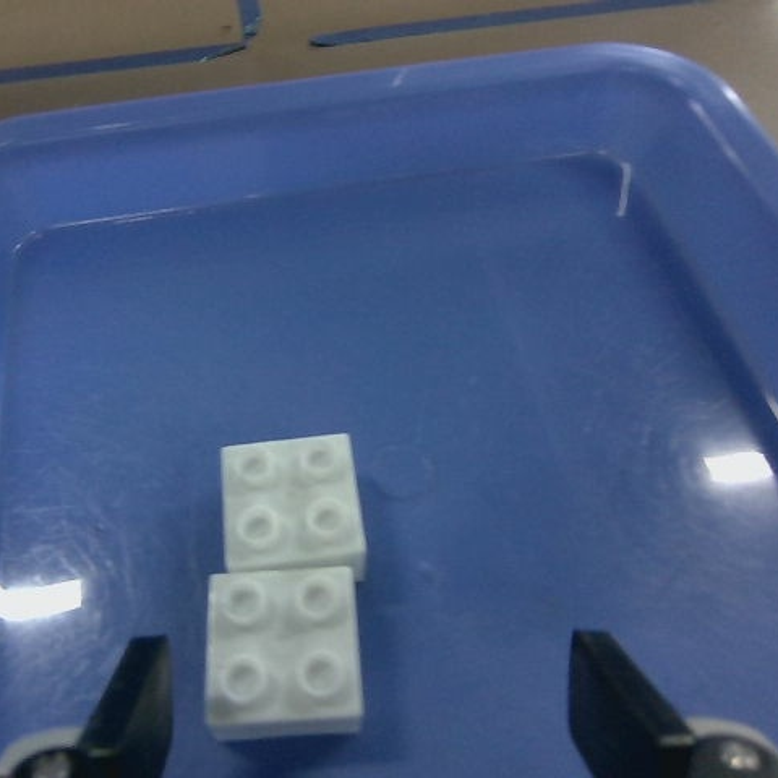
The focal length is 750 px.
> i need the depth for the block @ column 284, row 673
15.8 centimetres
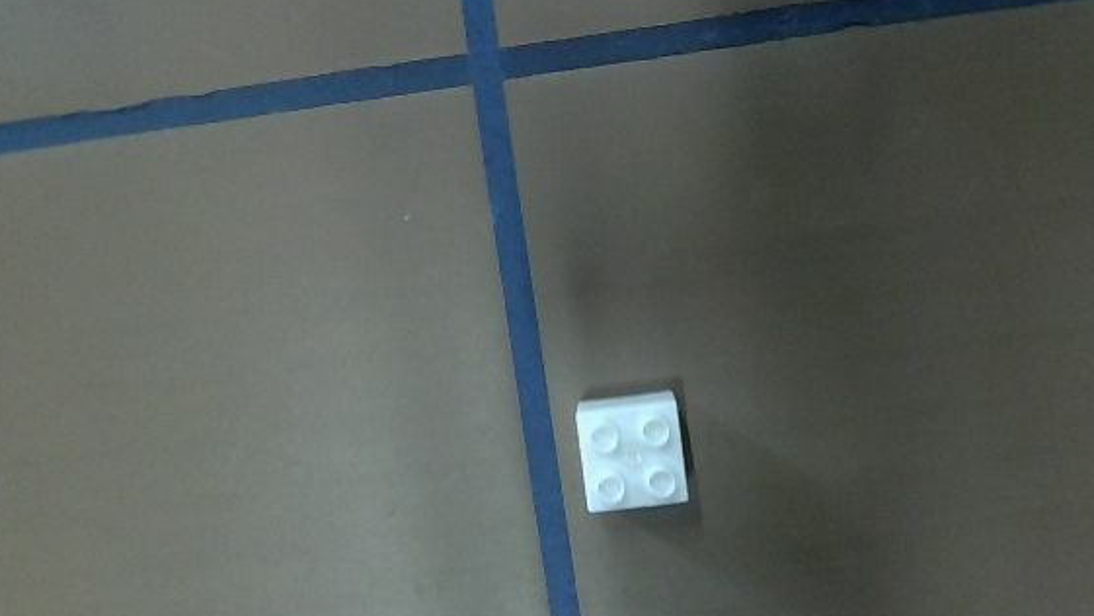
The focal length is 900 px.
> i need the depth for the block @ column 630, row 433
28.8 centimetres
